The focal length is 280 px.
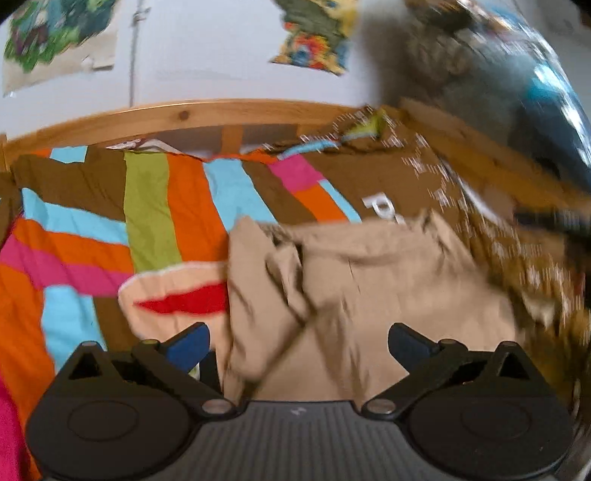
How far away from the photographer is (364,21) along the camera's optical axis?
0.58 metres

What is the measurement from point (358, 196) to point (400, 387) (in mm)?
500

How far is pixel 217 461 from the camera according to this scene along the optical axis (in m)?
0.04

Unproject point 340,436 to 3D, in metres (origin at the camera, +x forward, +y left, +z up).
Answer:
(0.046, -0.009, -0.040)

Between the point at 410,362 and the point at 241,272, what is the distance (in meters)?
0.25

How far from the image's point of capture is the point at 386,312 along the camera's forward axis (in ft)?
1.08

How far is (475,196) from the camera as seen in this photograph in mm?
594

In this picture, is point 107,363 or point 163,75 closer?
point 107,363

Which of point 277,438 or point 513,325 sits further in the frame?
point 513,325

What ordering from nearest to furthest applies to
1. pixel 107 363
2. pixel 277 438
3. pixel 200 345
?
1. pixel 277 438
2. pixel 107 363
3. pixel 200 345

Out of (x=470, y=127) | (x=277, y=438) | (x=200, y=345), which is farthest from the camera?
(x=470, y=127)

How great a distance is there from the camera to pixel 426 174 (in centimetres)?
58.4

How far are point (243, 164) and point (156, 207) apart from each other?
217 mm

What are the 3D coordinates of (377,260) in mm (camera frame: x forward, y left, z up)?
(382, -115, -27)

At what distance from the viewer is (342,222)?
442 mm

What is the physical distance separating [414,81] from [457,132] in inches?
9.76

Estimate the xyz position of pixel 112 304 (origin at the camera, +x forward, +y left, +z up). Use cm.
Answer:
(23.2, 18.4, -6.2)

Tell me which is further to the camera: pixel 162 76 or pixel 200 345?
pixel 162 76

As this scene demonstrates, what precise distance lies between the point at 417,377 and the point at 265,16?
673 millimetres

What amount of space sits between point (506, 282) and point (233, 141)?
2.008 feet

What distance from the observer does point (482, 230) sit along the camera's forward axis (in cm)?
51.4

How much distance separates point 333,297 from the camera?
33.2 centimetres

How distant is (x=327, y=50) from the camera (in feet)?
1.95
